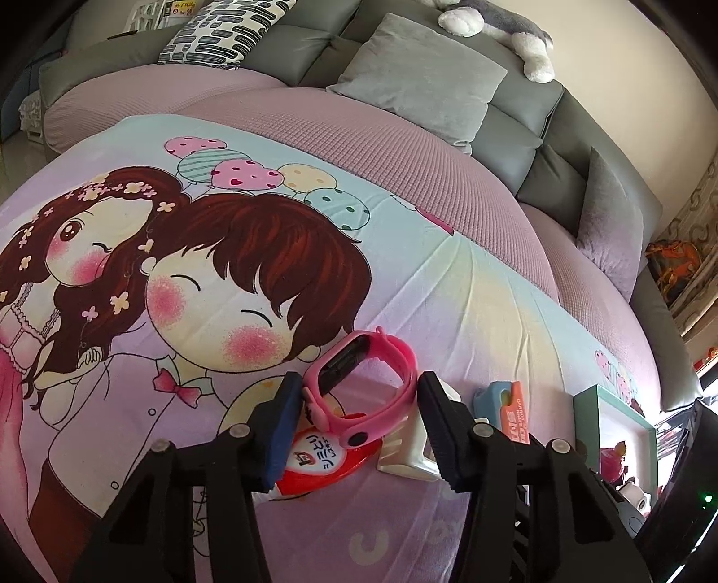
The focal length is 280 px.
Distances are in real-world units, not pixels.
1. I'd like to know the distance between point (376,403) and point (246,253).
11.6 cm
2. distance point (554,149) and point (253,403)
108.4 cm
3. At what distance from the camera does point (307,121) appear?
35.5 cm
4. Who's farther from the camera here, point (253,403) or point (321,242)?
Point (321,242)
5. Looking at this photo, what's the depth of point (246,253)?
15.7 cm
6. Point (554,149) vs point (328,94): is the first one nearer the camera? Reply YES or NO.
NO
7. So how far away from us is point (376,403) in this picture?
14.0 cm
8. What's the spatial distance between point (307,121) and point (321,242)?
30.5 cm
